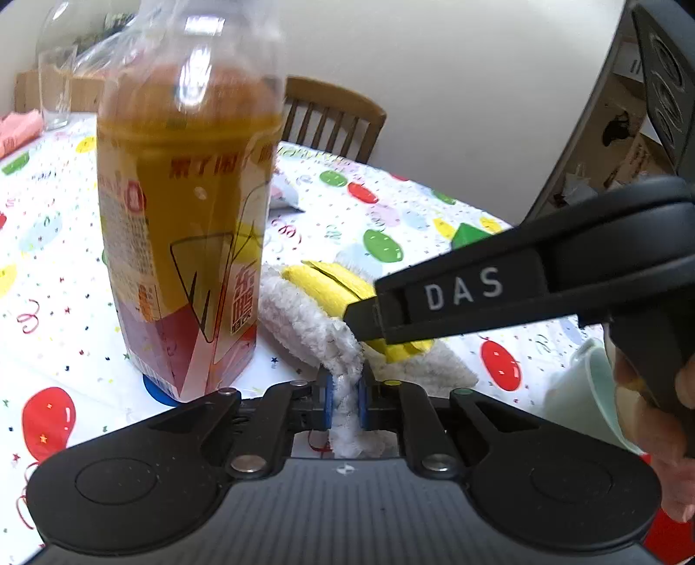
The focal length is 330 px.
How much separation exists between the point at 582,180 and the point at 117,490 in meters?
3.106

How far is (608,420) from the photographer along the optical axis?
4.63 inches

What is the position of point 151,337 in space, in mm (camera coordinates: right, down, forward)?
(-70, 17, 104)

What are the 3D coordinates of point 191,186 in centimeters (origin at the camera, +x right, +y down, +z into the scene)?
(-3.8, -2.6, 7.3)

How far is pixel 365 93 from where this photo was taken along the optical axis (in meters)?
0.886

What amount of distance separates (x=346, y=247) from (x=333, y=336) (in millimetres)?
166

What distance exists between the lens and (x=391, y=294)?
9.7cm

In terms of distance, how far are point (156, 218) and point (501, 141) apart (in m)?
1.177

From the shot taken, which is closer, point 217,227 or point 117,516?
point 117,516

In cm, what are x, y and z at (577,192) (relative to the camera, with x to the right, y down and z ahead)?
(197.6, -83.1, 214.8)

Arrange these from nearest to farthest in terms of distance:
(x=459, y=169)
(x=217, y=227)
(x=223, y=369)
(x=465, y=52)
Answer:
(x=217, y=227) < (x=223, y=369) < (x=465, y=52) < (x=459, y=169)

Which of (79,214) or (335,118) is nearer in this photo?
(79,214)

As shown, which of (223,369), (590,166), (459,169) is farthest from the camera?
(590,166)

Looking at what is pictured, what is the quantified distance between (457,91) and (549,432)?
3.573 feet

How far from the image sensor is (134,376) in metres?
0.142

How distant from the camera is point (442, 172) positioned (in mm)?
1056

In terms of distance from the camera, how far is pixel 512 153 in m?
0.979

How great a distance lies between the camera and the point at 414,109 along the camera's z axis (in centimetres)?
91.5

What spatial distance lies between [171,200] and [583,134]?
10.236 ft

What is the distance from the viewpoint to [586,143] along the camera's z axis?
2.009m

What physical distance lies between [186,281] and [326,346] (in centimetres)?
5.9

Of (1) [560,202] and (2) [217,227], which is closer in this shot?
(2) [217,227]

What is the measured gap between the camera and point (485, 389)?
0.679 ft
